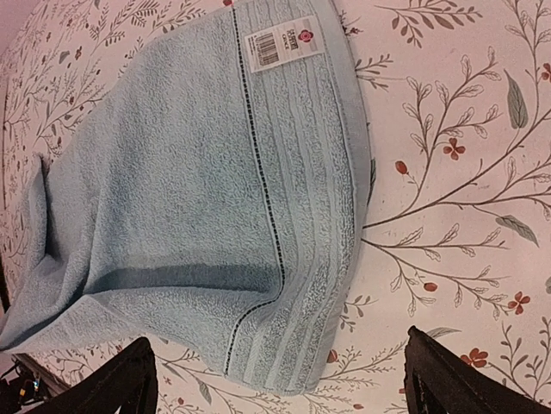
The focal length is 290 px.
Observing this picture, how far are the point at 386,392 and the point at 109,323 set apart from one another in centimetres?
25.0

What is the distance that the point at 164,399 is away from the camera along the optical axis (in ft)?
0.811

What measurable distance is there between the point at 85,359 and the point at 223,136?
1.191 feet

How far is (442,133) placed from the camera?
0.467 feet

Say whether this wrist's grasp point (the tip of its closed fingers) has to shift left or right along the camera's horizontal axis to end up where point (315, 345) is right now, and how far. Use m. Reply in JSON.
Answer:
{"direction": "right", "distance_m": 0.023}

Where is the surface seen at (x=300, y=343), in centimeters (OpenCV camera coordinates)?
(1.4, 8.4, 16.5)

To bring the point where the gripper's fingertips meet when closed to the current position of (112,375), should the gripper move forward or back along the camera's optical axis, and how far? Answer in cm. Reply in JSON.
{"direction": "back", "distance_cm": 2.8}

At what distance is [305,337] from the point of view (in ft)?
0.543

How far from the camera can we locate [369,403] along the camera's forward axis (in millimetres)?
168

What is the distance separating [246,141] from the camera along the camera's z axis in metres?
0.180

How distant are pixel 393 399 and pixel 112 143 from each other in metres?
0.304

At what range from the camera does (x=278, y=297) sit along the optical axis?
6.85 inches

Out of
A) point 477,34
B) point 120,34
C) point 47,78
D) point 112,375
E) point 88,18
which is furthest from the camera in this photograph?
point 47,78

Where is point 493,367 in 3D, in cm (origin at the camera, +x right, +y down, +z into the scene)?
(14.1, 10.6, 13.4)

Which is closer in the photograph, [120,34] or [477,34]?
[477,34]

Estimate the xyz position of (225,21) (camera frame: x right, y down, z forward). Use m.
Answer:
(-0.037, -0.133, 0.184)

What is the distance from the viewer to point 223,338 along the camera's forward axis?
0.576 feet

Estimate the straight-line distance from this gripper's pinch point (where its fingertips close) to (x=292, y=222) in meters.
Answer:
0.091

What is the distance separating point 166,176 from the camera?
209mm

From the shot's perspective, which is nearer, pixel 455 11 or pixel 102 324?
pixel 455 11

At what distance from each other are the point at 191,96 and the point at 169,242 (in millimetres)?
111

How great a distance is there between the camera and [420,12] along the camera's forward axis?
0.453ft

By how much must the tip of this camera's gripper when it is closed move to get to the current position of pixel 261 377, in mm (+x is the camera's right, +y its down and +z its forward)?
(-12, 60, 76)

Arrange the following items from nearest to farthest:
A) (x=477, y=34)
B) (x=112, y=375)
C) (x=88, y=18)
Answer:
(x=112, y=375) → (x=477, y=34) → (x=88, y=18)

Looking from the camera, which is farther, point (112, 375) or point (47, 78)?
point (47, 78)

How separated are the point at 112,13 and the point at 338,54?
261 mm

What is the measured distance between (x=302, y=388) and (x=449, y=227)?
141 mm
